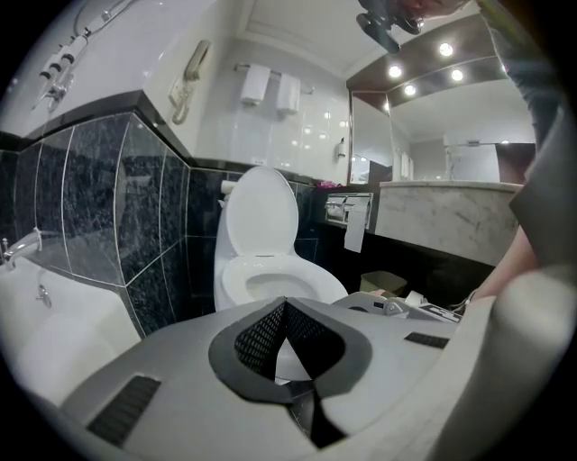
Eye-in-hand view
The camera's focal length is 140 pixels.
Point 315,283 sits 45.1 cm from the camera.
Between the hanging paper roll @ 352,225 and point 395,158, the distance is 89.7 cm.
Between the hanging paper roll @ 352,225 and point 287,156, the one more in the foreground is the hanging paper roll @ 352,225.
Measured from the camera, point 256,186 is 63.7 cm away.
